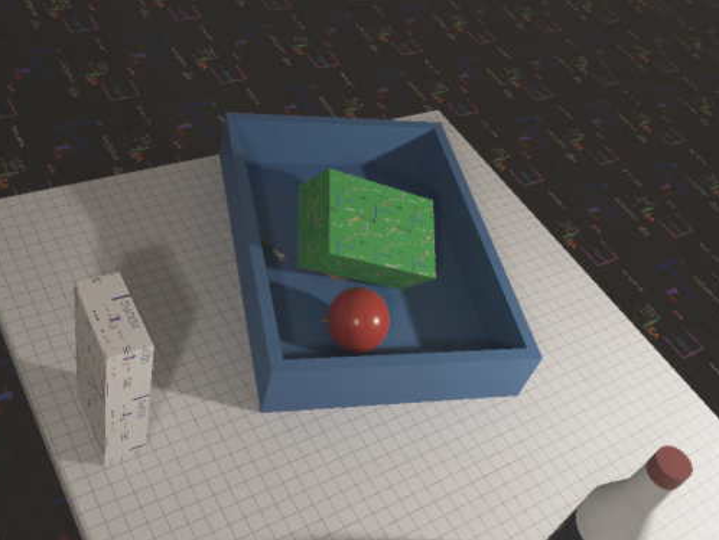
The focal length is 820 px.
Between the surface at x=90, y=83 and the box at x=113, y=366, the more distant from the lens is the surface at x=90, y=83.
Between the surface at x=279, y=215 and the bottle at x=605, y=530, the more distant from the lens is the surface at x=279, y=215.
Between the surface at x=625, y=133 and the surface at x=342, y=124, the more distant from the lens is the surface at x=625, y=133.
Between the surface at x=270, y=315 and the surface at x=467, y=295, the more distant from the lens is the surface at x=467, y=295.
